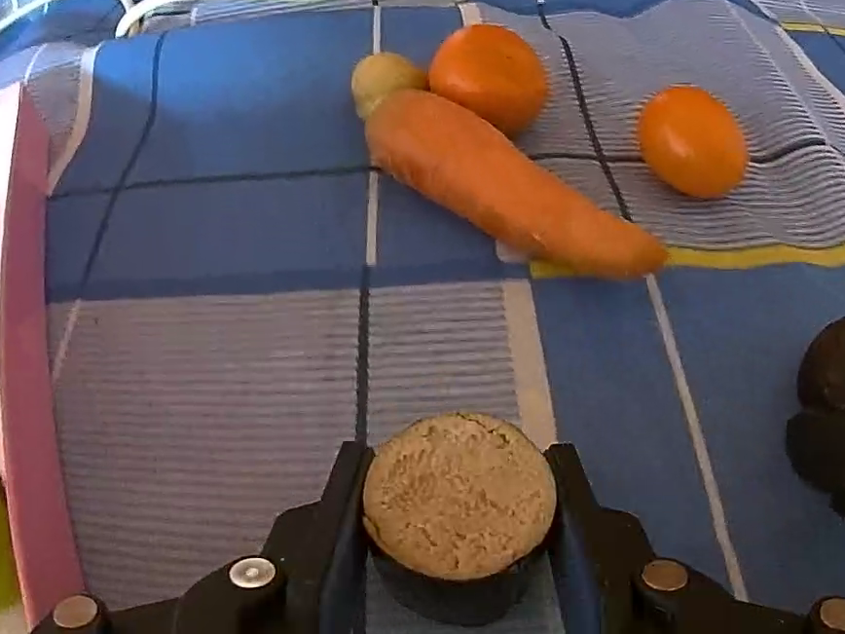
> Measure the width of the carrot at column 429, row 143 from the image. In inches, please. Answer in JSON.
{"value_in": 1.0}
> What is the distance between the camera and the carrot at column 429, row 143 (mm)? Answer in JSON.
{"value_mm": 169}
